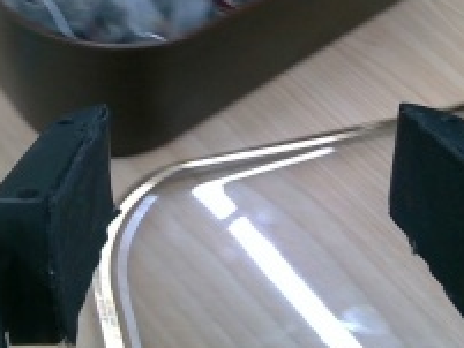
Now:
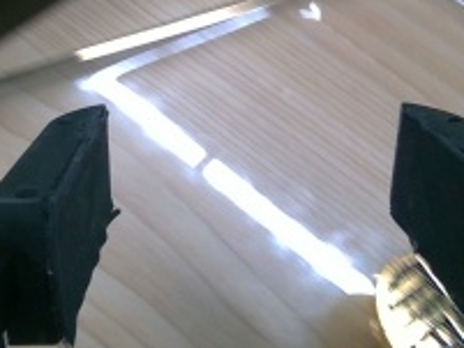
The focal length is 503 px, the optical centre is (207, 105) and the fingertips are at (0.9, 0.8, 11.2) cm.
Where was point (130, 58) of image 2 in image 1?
[315, 150]
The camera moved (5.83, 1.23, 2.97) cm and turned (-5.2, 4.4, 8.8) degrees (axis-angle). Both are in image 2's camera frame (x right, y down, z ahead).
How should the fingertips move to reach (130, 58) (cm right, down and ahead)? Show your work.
In image 1: (315, 150)
Lens distortion: small
Without the rotation = (315, 150) rotated by (5.2, -4.4, -8.8) degrees = (277, 90)
Disparity in x = 277 - 130 = 147 px
Pixels from centre = 277 - 207 = 70 px
Depth = (focal length * move right - pixels from centre * move ahead) / disparity = (503 * 5.83 - 70 * 2.97) / 147 = (2932.49 - 207.9) / 147 = 2724.59 / 147 = 18.5 cm
Right of the camera = (x - centre x) * depth / focal length = (130 - 207) * 18.5 / 503 = -2.8 cm
Down from the camera = (y - centre y) * depth / focal length = (58 - 105) * 18.5 / 503 = -1.7 cm
Offset = (right, down, depth) - fingertips = (-2.8, -1.7, 18.5) - (0.9, 0.8, 11.2) = (-3.7, -2.5, 7.3) cm
Between the fingers? no
